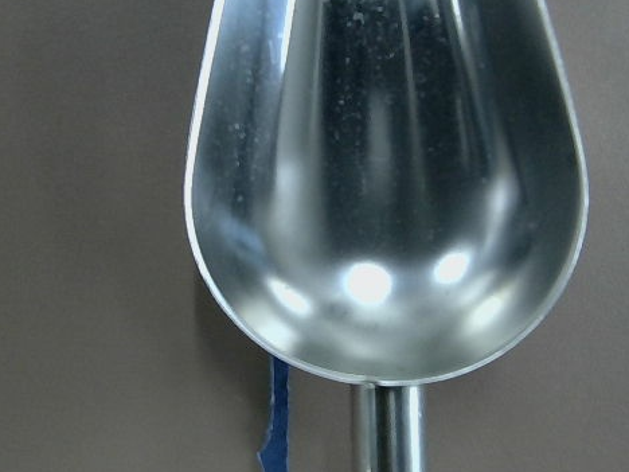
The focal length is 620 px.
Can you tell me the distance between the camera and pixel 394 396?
0.18m

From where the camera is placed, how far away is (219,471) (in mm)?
197

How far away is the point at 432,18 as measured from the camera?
0.620 ft

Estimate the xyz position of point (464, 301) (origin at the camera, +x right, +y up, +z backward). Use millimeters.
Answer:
(42, -19, -174)

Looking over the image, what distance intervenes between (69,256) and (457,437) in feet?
0.45

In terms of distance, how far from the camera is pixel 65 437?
19.9 centimetres

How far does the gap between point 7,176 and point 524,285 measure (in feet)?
0.53

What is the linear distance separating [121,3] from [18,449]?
0.15 m

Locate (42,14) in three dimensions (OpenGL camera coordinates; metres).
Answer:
(-0.086, 0.070, -0.198)

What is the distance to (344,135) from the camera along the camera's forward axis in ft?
0.62

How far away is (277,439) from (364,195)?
0.270 ft

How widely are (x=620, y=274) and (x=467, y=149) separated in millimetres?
62

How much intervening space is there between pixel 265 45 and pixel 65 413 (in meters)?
0.13

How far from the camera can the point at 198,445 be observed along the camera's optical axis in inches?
7.78

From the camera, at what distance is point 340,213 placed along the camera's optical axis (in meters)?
0.18

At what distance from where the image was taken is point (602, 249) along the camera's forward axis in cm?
19.2

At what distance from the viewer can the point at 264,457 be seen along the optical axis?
197 millimetres

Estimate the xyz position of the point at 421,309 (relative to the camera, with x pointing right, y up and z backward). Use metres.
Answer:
(0.030, -0.021, -0.175)
